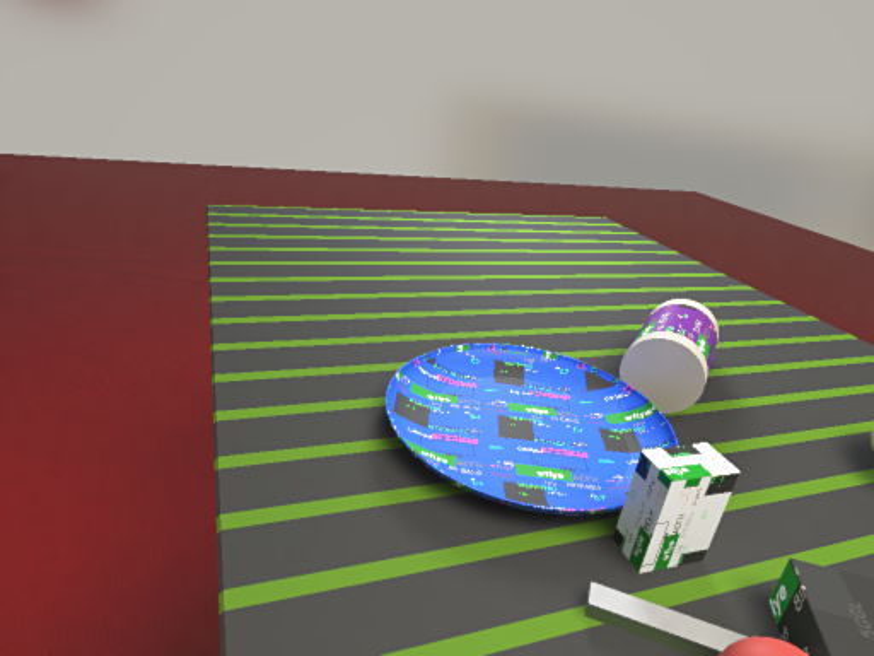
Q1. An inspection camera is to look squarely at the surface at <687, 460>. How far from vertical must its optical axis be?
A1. 0 deg.

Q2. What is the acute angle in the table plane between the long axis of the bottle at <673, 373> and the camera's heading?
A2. 26 deg.

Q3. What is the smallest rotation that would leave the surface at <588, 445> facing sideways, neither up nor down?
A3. 90 deg.

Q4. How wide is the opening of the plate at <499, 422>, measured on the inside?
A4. 18 centimeters.

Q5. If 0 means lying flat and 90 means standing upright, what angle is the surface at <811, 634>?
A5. 89 deg.

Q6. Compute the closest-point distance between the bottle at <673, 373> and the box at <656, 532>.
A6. 12 centimeters.

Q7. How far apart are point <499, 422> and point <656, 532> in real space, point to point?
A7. 13 centimeters.

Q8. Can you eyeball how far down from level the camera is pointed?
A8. 25 deg.

